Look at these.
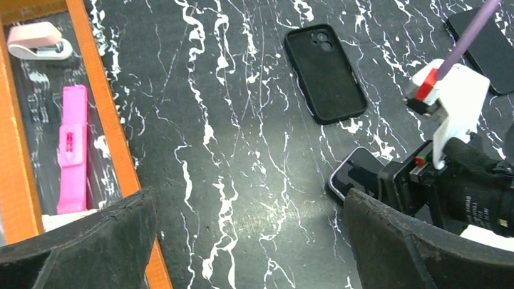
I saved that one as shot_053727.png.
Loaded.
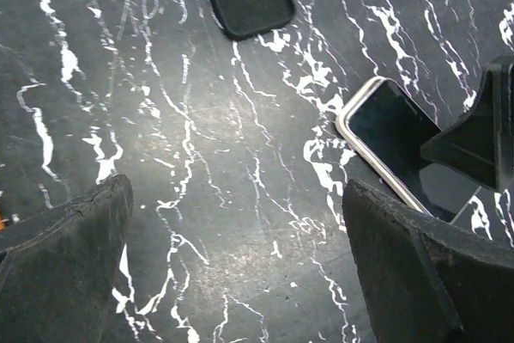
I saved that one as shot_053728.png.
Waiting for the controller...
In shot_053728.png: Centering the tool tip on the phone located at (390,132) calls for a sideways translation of 14.9 centimeters right.
